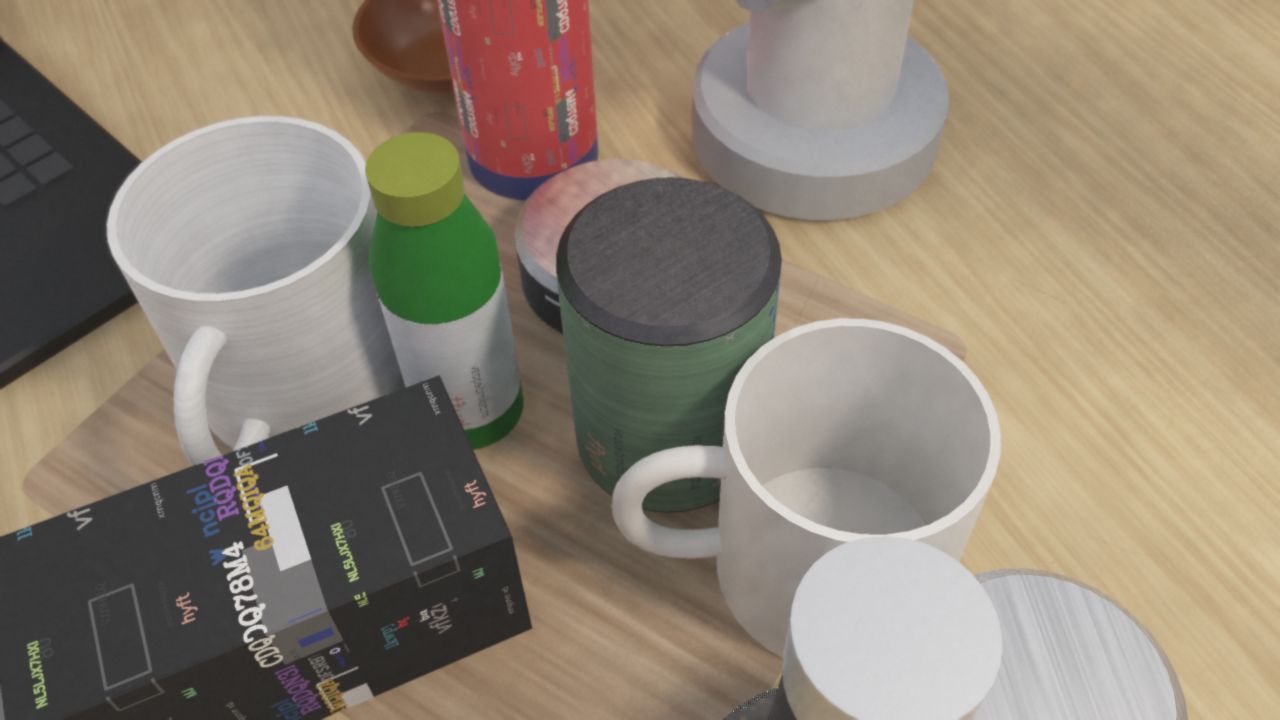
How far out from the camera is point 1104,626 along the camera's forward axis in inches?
11.15

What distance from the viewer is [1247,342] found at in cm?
48.9

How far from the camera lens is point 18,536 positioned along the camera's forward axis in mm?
366

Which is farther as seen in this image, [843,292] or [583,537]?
[843,292]

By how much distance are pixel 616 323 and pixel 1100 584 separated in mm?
207

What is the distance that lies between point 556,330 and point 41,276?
22.9 centimetres

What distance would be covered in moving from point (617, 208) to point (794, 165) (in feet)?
0.483

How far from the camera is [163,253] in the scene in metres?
0.447

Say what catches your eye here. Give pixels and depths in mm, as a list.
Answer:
- bottle (442,283): 389 mm
- can (662,323): 360 mm

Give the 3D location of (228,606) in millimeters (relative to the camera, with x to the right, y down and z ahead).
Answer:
(-123, 74, 349)

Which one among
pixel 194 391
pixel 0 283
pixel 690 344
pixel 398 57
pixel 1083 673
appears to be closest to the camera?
pixel 1083 673

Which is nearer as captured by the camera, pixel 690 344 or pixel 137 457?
pixel 690 344

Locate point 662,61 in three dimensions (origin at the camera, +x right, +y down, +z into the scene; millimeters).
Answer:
(12, -156, 611)

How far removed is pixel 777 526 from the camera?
34.6cm

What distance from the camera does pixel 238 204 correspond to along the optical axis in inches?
18.38

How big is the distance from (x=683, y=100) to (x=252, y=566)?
335mm

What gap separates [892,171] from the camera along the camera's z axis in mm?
518

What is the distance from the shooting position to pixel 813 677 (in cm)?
16.4
